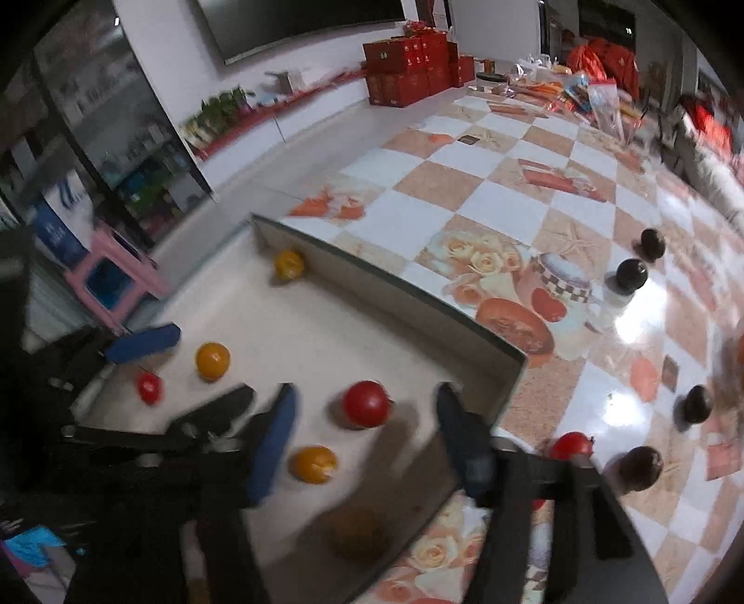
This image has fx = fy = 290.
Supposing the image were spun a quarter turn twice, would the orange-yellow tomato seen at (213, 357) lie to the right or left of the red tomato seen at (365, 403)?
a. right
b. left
a

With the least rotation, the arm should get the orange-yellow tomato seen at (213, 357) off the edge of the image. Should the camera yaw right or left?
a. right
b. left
a

